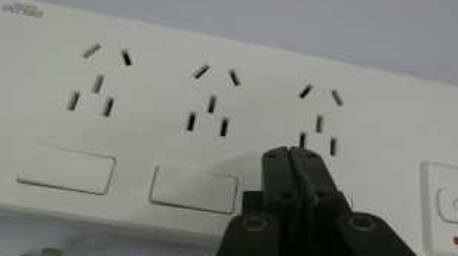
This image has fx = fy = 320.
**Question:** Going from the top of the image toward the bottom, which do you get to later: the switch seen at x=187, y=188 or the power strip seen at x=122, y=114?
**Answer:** the switch

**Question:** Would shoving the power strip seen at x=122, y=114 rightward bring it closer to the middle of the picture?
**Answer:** yes

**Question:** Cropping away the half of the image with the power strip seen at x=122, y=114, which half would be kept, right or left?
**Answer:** right

